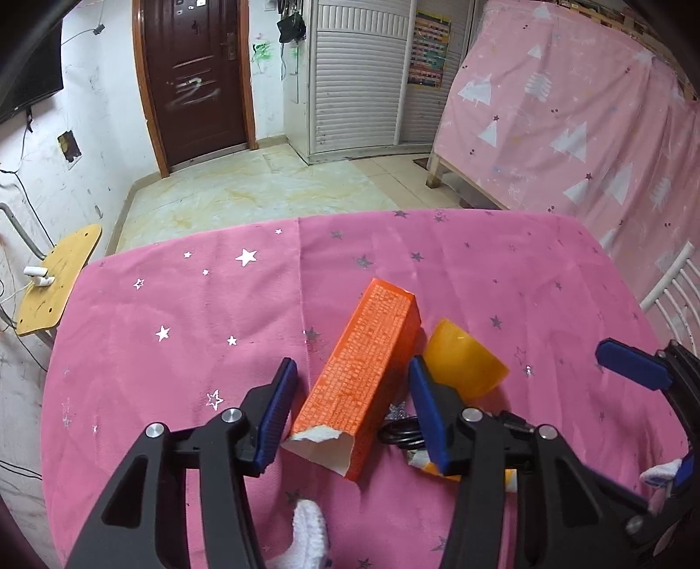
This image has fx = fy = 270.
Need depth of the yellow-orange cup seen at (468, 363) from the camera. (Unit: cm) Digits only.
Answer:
10.0
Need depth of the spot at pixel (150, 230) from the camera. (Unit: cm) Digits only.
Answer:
132.5
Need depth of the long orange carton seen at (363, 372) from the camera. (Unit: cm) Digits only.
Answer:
10.4
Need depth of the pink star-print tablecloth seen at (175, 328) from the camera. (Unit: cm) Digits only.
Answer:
13.3
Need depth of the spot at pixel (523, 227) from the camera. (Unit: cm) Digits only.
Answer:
22.0
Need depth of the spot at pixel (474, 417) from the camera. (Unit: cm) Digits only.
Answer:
7.3
